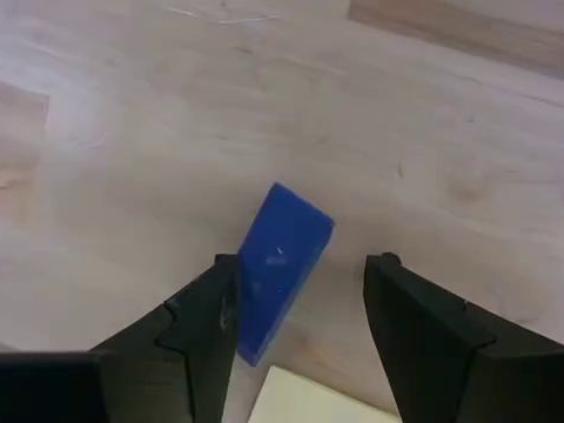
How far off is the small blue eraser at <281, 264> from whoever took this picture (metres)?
Maybe 0.104 metres.

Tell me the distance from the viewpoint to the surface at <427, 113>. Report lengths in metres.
Estimated at 0.102 metres.

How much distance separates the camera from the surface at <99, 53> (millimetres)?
Around 111 millimetres.

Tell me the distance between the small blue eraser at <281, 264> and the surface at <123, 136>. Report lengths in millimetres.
approx 61 millimetres

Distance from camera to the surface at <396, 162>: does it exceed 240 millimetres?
no

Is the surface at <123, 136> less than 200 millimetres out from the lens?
yes

